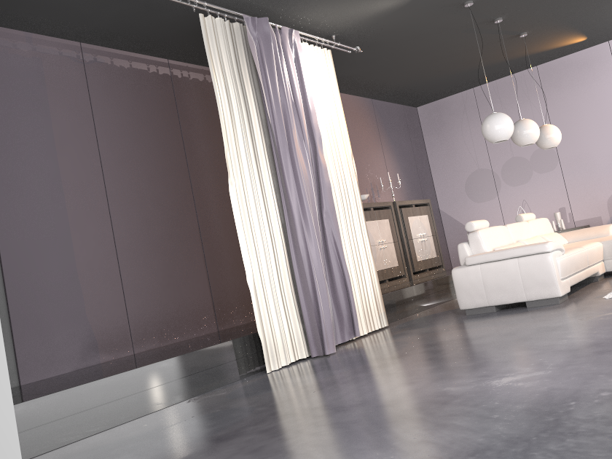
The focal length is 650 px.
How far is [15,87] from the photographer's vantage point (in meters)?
4.92

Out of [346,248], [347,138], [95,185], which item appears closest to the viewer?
[95,185]

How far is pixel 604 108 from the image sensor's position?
29.8ft

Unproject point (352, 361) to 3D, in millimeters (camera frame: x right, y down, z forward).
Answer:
(332, 937, 4609)

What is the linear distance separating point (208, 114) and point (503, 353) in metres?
4.03

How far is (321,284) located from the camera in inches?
208

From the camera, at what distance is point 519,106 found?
9.75 meters

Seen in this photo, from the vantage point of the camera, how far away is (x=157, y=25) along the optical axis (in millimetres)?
5465

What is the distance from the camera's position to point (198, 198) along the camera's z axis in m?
6.26

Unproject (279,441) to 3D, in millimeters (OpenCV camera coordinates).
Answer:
(-115, 909, 2795)

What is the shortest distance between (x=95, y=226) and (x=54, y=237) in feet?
1.27

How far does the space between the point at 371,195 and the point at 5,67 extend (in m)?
5.24

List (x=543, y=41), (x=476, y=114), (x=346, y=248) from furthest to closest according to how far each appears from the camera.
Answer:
(x=476, y=114)
(x=543, y=41)
(x=346, y=248)

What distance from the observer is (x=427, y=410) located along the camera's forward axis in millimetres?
2820

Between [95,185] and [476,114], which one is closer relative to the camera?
[95,185]

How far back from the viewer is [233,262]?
21.3 feet

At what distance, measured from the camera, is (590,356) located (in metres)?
3.25

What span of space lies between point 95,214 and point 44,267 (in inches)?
25.8

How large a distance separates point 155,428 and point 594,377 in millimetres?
2273

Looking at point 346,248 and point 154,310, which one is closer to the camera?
point 154,310

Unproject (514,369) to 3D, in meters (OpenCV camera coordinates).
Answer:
(1.06, 0.71, 3.31)

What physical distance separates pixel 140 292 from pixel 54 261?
33.0 inches

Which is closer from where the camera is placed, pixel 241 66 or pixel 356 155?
pixel 241 66
